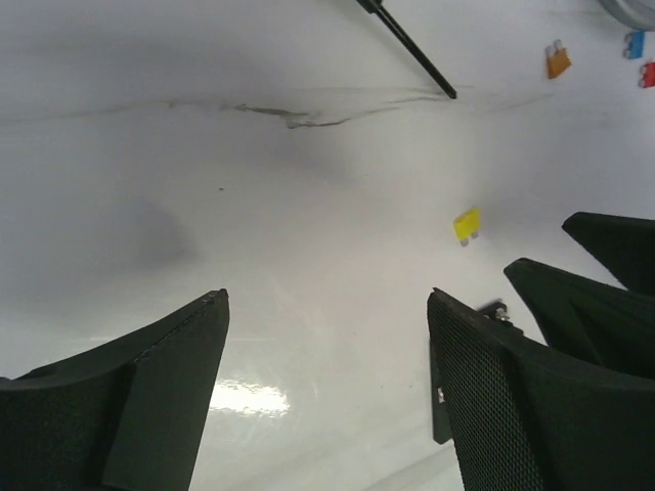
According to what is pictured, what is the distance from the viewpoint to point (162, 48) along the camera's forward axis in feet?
0.47

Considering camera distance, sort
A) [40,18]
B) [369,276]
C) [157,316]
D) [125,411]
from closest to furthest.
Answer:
[125,411], [40,18], [157,316], [369,276]

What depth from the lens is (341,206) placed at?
197mm

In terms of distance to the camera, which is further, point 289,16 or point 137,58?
point 289,16

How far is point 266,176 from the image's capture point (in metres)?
0.17

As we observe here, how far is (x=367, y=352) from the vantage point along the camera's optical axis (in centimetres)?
22.6

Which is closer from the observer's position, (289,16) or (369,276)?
(289,16)

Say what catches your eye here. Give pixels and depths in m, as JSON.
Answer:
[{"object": "white table", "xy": [257, 205], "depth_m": 0.175}]

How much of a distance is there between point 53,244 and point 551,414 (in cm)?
15.5

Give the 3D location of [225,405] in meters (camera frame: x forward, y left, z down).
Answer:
(0.187, 0.048, 0.074)

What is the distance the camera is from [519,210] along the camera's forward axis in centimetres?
27.1

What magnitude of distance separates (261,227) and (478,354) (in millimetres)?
110

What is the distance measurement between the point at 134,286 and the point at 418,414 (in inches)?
7.70

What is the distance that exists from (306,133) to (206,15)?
59 millimetres

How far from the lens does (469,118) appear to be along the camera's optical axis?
0.23m

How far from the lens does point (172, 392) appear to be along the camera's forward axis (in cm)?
9.7

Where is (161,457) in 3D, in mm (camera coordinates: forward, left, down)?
(91, 38, 48)

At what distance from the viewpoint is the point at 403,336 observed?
23.9 cm
